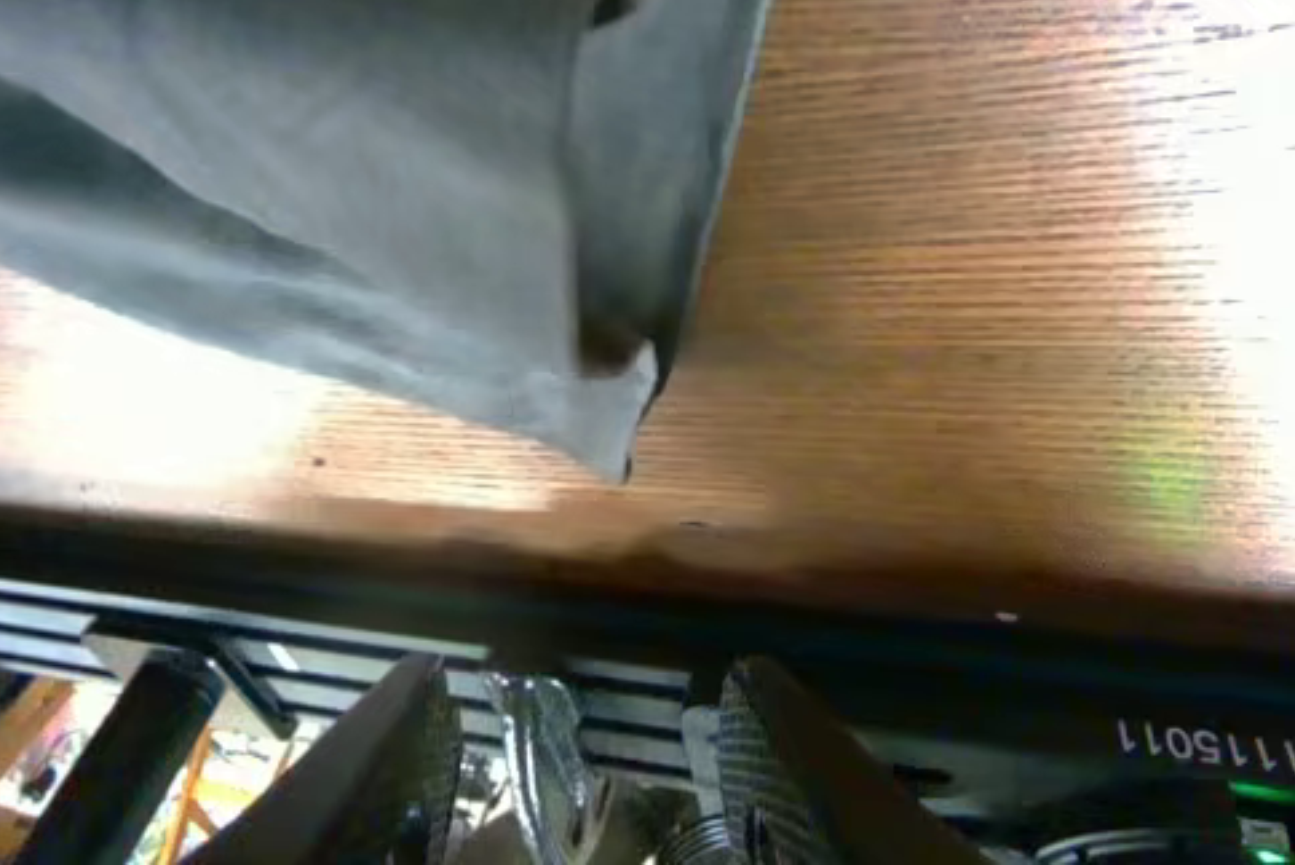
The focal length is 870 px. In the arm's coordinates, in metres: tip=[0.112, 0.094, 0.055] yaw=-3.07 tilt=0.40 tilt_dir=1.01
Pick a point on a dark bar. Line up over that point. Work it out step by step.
Dark bar: pixel (1277, 764)
Spot straight below the gripper: (688, 323)
Error right in the picture: about 0.108 m
Error up in the picture: about -0.055 m
Picture right, in the arm's axes = (cos(yaw), sin(yaw)) = (cos(-3.07), sin(-3.07)) = (-0.997, -0.072)
Picture up, in the arm's axes = (-sin(yaw), cos(yaw)) = (0.072, -0.997)
Move = error right * picture right + error up * picture up = 0.108 * (-0.997, -0.072) + (-0.055) * (0.072, -0.997) = (-0.112, 0.047) m
Target = tip + move = (0.112, 0.094) + (-0.112, 0.047) = (0.000, 0.141) m
Distance to move = sqrt((-0.112)^2 + 0.047^2) = 0.121 m
Lined up before the move (within 0.02 m)? 0.121 >= 0.02, so no
